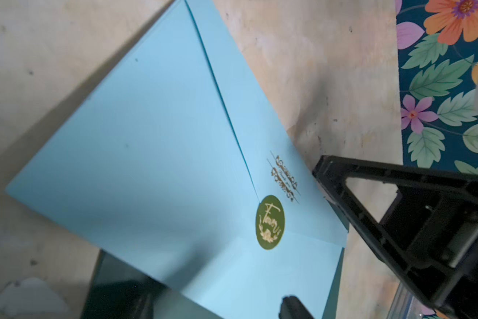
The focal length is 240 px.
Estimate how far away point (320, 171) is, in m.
0.155
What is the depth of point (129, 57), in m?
0.090
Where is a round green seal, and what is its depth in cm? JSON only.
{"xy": [269, 223], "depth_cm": 14.8}
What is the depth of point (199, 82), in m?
0.110
